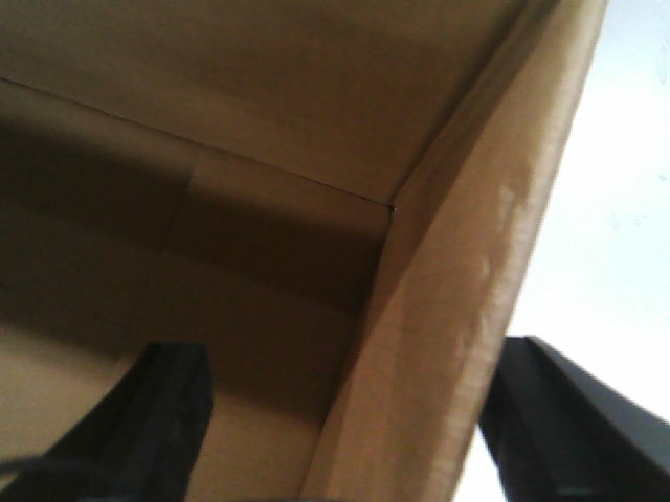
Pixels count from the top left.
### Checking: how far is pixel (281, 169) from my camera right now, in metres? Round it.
0.34 metres

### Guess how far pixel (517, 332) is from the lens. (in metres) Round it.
0.35 metres

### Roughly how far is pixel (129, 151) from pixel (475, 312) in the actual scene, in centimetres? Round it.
29 centimetres

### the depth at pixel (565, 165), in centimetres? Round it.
37 centimetres

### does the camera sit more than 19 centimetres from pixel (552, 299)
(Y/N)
Y

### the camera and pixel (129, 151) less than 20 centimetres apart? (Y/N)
N

